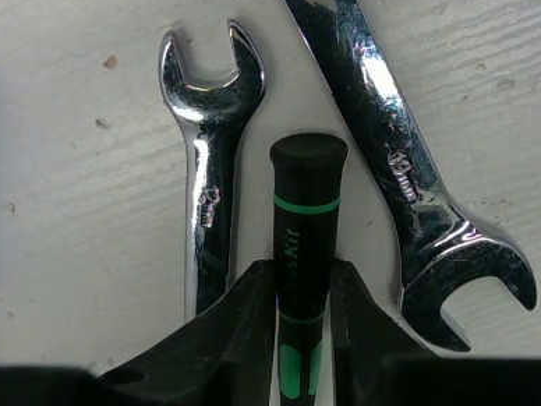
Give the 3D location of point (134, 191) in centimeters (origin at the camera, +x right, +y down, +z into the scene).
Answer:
(-3.5, -0.3, 14.5)

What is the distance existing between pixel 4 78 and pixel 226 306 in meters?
0.078

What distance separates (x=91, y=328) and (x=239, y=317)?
0.081 meters

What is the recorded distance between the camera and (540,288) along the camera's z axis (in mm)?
151

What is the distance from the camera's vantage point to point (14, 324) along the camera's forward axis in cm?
16.6

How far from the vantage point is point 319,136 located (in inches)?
5.24

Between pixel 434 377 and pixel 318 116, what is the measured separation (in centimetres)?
10.5

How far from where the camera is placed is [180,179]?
14.3 centimetres

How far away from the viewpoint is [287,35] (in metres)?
0.125

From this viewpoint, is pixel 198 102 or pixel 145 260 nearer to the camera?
pixel 198 102

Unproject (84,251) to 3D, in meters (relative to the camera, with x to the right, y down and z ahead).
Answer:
(-0.051, 0.013, 0.154)

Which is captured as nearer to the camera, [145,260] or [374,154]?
[374,154]

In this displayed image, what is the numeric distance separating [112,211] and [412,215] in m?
0.079

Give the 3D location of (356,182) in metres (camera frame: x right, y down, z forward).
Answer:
(0.022, -0.005, 0.140)

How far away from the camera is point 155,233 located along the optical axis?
150 millimetres

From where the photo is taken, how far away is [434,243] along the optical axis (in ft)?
0.465

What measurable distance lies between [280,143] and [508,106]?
0.185 ft

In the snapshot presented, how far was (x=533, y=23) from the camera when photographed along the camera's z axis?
120 mm

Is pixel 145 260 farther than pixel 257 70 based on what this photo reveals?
Yes

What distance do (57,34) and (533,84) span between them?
11.2 centimetres

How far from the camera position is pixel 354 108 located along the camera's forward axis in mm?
129
